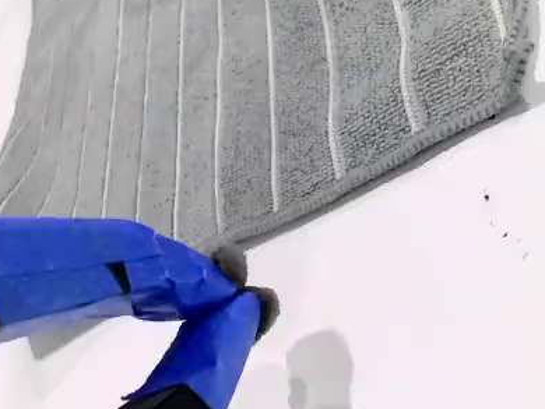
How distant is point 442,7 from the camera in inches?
6.51

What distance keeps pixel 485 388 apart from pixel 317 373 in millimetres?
45

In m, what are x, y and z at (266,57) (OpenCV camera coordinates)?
(-0.002, -0.048, 0.211)

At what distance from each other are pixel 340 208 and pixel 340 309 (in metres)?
0.028

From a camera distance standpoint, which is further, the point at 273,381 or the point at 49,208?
the point at 49,208

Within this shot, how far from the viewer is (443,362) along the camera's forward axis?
137mm

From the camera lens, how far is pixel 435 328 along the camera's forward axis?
141 mm

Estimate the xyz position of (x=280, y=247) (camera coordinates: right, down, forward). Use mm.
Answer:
(2, 13, 183)

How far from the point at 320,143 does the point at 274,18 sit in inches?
2.23

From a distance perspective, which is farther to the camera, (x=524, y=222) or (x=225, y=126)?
(x=225, y=126)

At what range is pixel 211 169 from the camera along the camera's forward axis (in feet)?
0.711

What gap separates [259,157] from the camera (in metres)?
0.200

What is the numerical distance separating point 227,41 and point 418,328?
13.4 centimetres

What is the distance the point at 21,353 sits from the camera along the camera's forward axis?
281 millimetres

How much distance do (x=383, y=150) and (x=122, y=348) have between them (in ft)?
0.400

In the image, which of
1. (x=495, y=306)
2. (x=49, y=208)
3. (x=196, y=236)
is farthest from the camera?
(x=49, y=208)

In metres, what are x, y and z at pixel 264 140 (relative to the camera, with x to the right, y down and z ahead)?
(-0.002, -0.020, 0.200)

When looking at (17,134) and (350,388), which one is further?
(17,134)

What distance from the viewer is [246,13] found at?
227mm

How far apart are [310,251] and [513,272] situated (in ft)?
0.190

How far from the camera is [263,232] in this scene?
0.619 feet

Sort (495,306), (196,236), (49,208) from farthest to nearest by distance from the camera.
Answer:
(49,208) > (196,236) > (495,306)

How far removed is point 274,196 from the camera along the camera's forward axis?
18.9cm
